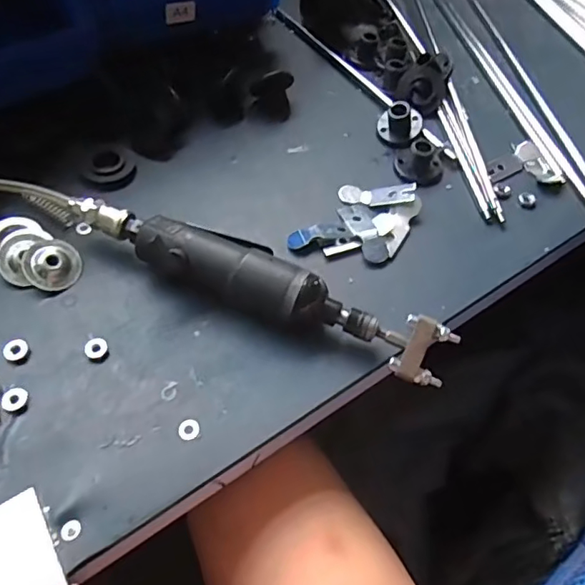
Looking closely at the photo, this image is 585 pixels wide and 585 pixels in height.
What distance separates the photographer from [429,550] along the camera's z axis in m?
0.674

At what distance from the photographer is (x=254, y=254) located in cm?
36.6

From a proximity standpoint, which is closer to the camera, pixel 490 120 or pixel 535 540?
pixel 490 120

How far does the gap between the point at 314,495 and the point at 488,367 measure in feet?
1.318

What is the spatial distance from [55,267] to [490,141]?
0.407 meters

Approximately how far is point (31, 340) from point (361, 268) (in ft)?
0.791

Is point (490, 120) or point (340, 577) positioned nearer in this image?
point (340, 577)

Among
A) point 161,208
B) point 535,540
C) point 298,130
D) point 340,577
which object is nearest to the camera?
point 340,577

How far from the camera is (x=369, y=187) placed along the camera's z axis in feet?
1.520

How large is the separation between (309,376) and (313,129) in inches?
10.04

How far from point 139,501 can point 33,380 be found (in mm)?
107

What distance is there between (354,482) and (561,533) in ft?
0.792

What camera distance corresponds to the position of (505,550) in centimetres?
65.0

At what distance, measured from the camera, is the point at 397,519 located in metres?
0.688

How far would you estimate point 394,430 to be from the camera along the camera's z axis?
71.9 cm

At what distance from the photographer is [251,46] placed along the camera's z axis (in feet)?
1.873

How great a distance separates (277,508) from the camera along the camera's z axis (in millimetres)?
370

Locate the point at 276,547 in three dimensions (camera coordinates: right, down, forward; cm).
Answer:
(-1.1, 16.9, 36.2)

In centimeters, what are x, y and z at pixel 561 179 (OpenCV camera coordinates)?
(24.4, -10.3, 48.4)

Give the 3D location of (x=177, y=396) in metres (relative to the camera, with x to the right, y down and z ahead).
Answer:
(-0.074, 0.067, 0.349)

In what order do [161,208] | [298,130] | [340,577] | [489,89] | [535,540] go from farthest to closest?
[535,540] > [489,89] > [298,130] > [161,208] > [340,577]

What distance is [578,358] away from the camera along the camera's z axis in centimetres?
69.2
